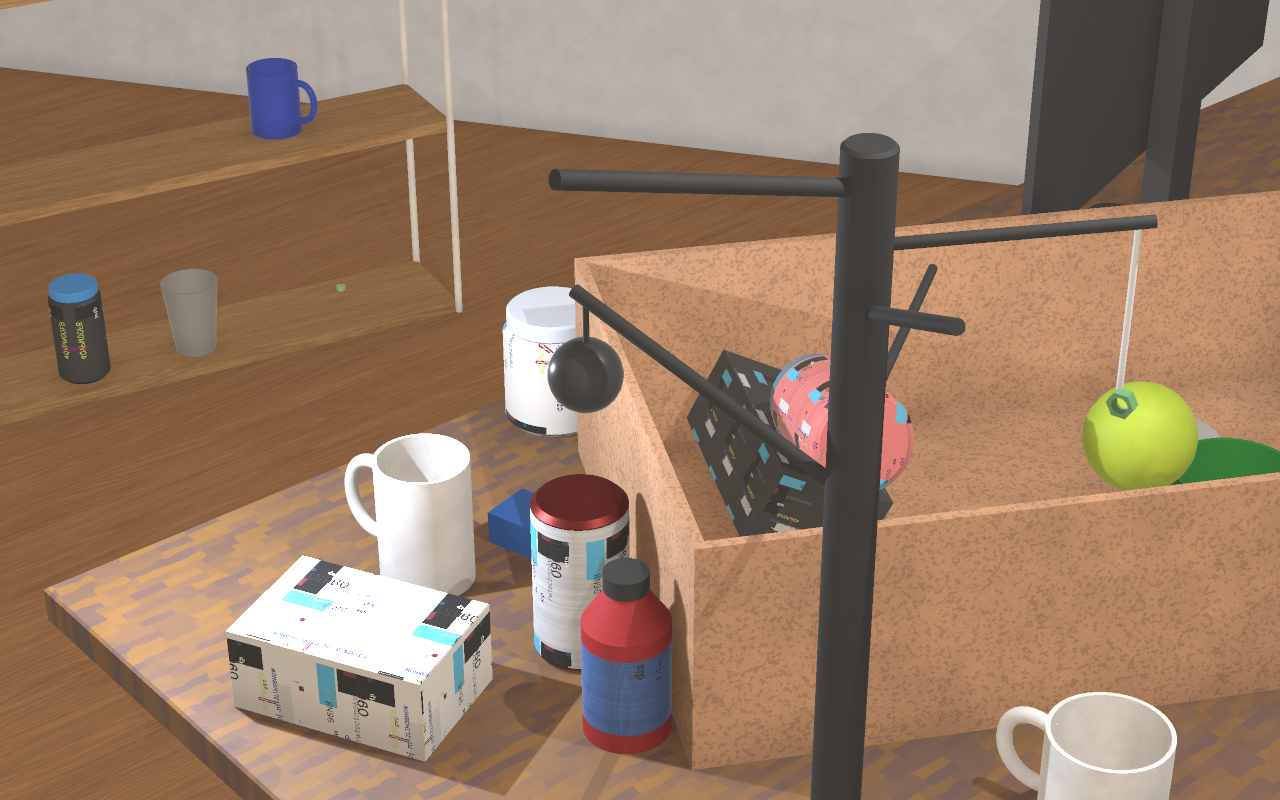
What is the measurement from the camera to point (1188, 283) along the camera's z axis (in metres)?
1.83

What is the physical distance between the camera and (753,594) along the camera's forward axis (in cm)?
139.6

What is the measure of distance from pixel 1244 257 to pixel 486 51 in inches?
94.86

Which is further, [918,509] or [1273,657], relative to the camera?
[918,509]

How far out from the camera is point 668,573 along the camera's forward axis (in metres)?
1.46

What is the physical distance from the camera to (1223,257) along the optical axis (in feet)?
5.97

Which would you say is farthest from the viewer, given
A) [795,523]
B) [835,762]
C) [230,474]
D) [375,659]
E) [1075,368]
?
[230,474]

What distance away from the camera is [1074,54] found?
5.784ft

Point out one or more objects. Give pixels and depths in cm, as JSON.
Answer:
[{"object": "ball", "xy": [585, 375], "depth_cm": 122.5}, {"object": "mug", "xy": [1097, 743], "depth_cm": 140.9}]

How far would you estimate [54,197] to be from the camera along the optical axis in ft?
10.21

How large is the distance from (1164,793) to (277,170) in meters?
2.84

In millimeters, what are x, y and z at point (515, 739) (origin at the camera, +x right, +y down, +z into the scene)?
(-81, 222, 1483)

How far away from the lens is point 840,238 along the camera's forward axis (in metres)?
1.08

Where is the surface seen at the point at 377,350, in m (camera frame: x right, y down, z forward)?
(-0.392, -0.074, 3.392)

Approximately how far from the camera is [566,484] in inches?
59.98

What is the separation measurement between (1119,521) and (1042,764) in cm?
16.5

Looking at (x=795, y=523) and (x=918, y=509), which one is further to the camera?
(x=918, y=509)

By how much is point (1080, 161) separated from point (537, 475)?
1.673 feet
